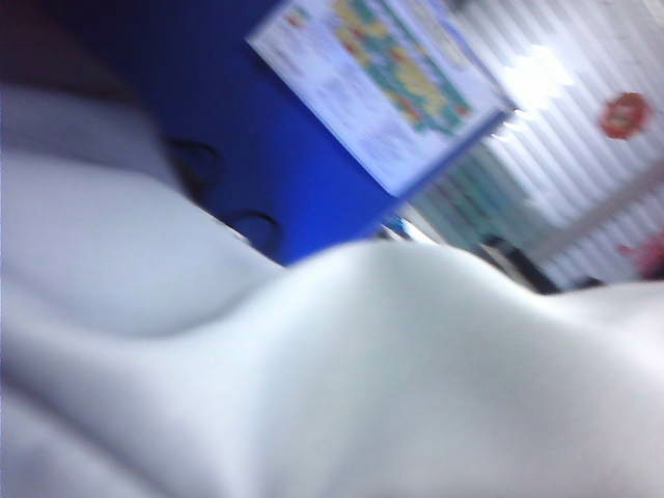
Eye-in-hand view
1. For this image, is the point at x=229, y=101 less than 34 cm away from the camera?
No
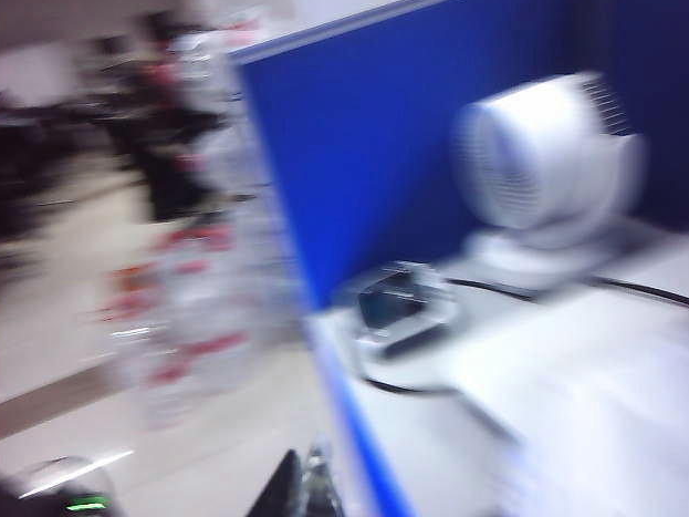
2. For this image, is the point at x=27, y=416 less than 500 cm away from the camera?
Yes
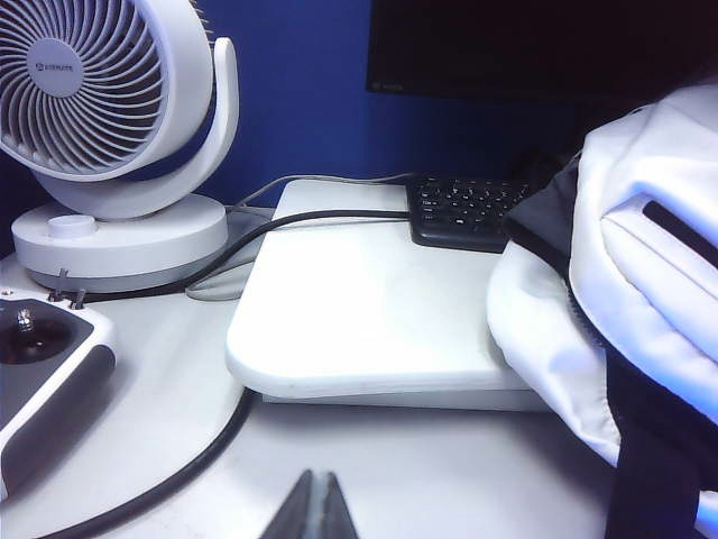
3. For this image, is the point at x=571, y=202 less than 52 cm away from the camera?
Yes
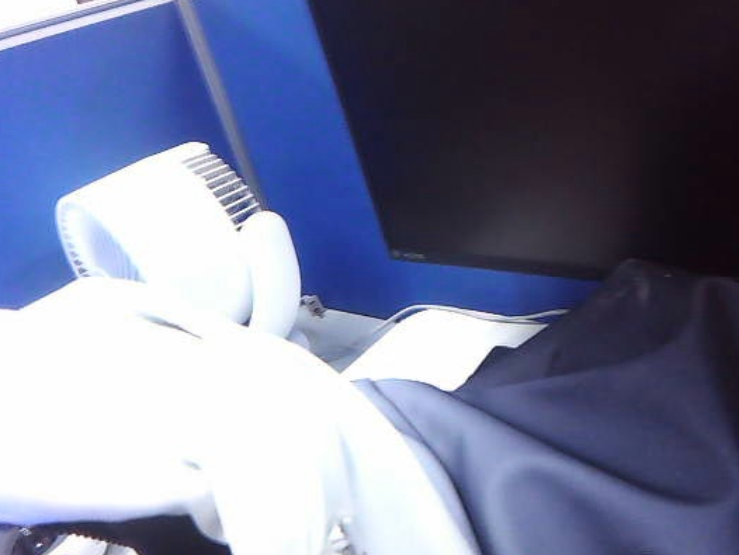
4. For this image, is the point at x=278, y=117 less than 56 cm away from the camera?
No
